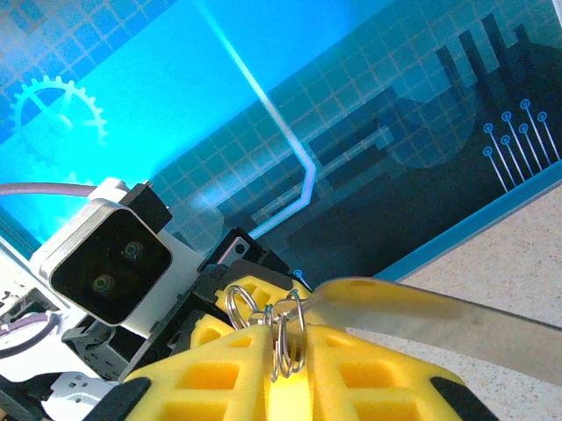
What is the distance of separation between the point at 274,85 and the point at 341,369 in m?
0.569

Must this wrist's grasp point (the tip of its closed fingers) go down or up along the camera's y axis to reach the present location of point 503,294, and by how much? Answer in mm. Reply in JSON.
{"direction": "down", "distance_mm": 78}

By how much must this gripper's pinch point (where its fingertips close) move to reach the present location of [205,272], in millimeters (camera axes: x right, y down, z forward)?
(-42, -4, 89)

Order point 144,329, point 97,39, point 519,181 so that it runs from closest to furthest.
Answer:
point 144,329 < point 97,39 < point 519,181

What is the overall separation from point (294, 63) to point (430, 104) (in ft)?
0.825

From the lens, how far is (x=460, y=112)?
613 millimetres

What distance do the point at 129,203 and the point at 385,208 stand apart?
580 millimetres

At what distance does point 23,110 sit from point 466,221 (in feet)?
2.686

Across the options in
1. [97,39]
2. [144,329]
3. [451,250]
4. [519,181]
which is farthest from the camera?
[519,181]

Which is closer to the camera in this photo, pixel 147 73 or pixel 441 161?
pixel 147 73

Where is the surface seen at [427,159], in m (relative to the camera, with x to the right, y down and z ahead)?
(0.269, -0.102, 0.637)

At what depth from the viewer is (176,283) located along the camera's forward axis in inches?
7.87

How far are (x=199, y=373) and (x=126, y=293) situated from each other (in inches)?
4.17

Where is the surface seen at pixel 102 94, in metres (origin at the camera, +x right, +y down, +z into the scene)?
(-0.301, -0.200, 0.569)

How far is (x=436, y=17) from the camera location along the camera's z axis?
0.560 metres

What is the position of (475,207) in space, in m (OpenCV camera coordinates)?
(0.382, -0.013, 0.675)

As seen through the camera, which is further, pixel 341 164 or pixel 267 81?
pixel 341 164

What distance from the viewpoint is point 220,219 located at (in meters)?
0.653

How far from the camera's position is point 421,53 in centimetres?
57.7

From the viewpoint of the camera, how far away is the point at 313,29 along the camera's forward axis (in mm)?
555

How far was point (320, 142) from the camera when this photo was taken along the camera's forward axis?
2.021 ft

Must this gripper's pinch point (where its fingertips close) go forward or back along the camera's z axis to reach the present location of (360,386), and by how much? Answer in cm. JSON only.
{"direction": "back", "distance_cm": 2.1}

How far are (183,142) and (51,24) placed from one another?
0.264 metres

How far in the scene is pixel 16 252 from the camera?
0.635 metres

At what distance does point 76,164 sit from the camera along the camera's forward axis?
0.605 m

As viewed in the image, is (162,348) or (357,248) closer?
(162,348)

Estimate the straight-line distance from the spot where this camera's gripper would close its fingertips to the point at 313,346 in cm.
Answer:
1.7
